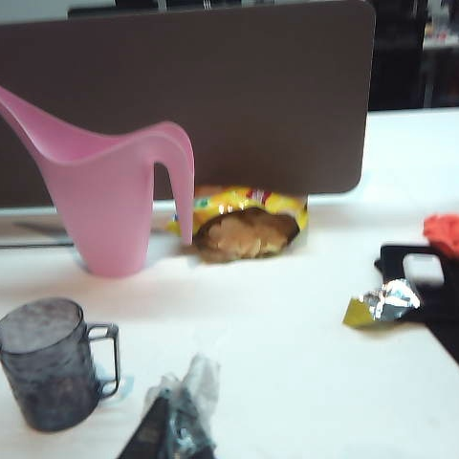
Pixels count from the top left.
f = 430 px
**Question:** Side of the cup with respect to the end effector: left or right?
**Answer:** left

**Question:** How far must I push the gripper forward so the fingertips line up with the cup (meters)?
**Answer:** 0.18 m

